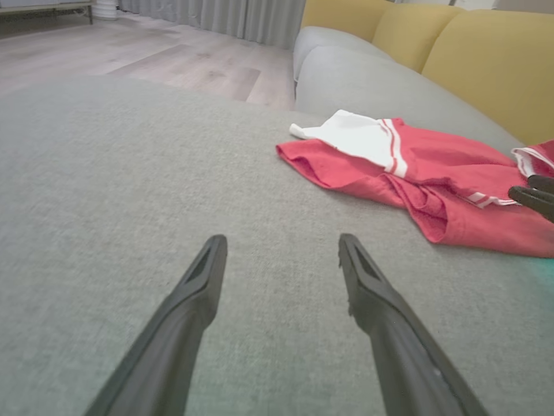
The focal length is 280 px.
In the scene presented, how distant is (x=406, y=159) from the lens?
285 mm

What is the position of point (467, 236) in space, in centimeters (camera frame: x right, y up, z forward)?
(14.5, -2.1, 20.8)

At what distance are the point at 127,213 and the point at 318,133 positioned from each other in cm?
20.7

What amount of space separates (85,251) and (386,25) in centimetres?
265.4

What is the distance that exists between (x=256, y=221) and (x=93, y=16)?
336.0 cm

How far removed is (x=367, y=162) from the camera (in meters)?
0.27

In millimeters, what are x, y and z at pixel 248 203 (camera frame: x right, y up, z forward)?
(-21, 3, 209)

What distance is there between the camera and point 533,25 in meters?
0.86

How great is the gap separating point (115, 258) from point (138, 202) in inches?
1.84

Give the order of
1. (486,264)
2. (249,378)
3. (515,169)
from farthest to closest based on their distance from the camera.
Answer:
(515,169), (486,264), (249,378)

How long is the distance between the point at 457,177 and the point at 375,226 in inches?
4.53

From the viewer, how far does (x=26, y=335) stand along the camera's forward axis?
12.1cm

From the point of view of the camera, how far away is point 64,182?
193 mm

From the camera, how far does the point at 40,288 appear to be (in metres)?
0.14

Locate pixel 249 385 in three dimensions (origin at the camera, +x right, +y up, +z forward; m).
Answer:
(-0.012, -0.081, 0.124)

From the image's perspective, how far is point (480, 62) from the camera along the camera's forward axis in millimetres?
1041

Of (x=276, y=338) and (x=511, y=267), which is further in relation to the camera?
(x=511, y=267)

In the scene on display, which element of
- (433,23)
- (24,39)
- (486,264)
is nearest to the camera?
(486,264)

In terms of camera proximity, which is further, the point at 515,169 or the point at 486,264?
the point at 515,169

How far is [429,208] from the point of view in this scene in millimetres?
223

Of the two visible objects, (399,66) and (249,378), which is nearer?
(249,378)

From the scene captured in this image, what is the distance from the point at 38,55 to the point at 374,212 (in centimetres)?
203.4

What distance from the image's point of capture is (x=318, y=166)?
0.833 feet
